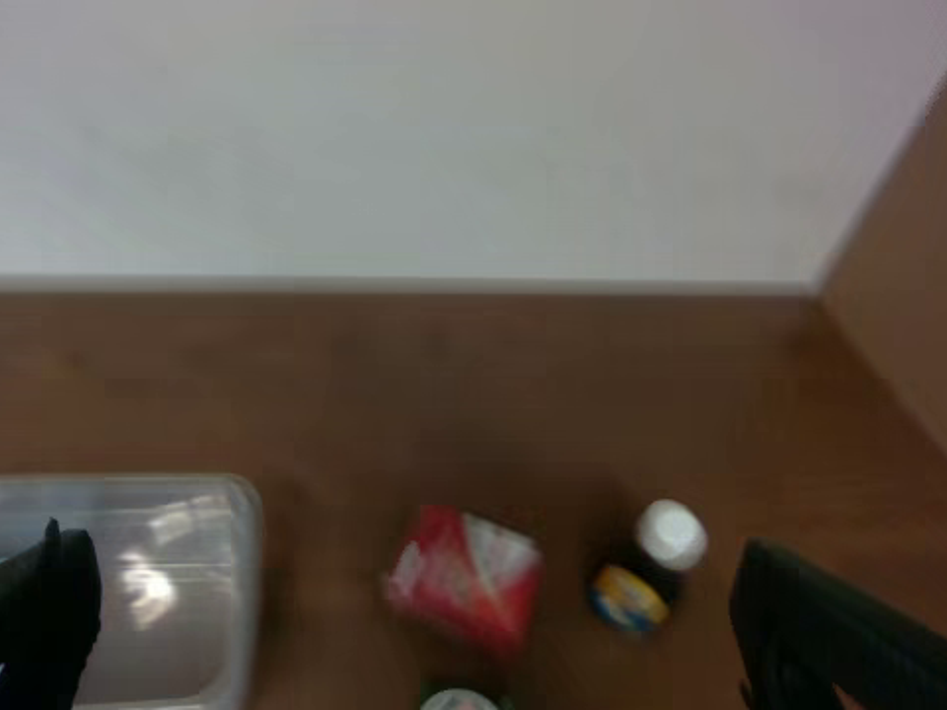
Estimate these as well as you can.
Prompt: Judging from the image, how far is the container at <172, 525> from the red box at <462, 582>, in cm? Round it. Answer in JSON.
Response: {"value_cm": 19}

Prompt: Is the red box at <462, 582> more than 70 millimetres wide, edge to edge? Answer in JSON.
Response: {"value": true}

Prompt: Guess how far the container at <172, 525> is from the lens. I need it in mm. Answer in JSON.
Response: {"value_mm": 412}

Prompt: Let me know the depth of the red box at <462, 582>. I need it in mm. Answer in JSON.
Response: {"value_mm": 421}

